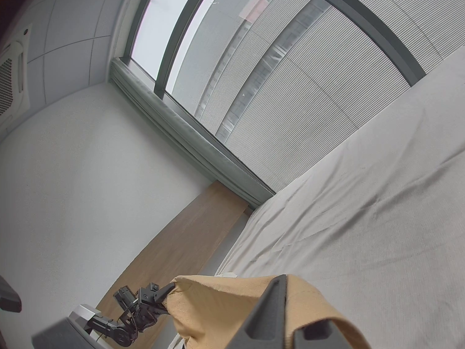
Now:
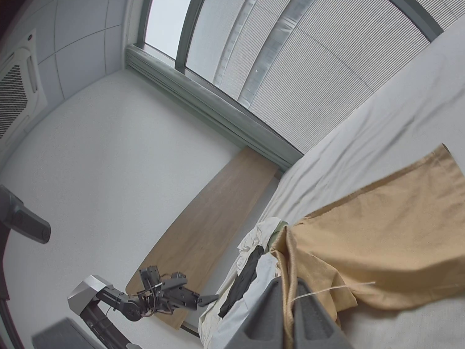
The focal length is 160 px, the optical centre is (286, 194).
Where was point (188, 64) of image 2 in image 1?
[167, 87]
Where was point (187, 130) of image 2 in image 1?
[158, 159]
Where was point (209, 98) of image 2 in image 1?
[183, 128]
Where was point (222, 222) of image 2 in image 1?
[185, 262]
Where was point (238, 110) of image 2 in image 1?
[211, 143]
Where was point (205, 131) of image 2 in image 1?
[177, 161]
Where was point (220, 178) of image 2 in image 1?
[186, 214]
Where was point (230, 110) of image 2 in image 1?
[202, 142]
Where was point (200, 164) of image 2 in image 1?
[167, 197]
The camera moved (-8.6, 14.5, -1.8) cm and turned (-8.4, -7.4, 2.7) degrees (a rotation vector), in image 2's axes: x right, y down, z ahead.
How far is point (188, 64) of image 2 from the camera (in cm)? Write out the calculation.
Same point in image 1: (167, 87)
Lens distortion: too large to triangulate
Estimated depth ≈ 120.4 cm
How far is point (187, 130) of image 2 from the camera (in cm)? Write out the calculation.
Same point in image 1: (158, 159)
Lens distortion: too large to triangulate
Estimated depth ≈ 128.1 cm
